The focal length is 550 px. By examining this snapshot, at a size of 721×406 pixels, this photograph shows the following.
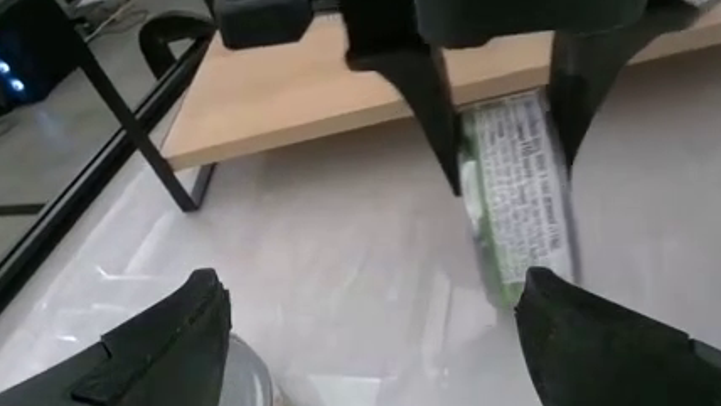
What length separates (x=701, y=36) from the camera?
0.278 metres

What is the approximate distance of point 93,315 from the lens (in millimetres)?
317

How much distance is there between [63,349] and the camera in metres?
0.303

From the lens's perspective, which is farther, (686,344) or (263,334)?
(263,334)

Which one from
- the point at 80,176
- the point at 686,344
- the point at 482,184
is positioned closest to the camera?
the point at 686,344

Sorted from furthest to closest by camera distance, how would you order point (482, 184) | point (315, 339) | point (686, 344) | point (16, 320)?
1. point (16, 320)
2. point (315, 339)
3. point (482, 184)
4. point (686, 344)

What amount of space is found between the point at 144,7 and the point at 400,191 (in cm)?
360.9

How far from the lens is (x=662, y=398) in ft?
0.226

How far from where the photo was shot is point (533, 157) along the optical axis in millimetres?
192

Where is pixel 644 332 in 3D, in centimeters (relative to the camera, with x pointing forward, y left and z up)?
(7.8, -3.9, -1.8)

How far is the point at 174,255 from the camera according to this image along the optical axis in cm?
33.9

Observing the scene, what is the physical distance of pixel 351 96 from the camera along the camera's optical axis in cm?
32.0

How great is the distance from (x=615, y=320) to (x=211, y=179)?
0.344 m

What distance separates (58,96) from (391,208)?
2.992 metres

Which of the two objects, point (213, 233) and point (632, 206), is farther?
point (213, 233)

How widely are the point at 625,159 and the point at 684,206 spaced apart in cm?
4.2

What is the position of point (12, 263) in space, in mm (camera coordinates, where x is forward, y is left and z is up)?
(355, 239, -42)

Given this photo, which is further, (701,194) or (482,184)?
(701,194)

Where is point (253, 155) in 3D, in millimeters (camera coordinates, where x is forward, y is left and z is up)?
(399, 80, 35)

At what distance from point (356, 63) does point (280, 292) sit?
6.10 inches

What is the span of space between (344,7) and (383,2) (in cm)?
1.2

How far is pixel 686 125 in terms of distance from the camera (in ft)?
0.986

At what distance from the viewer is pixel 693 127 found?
0.977 ft
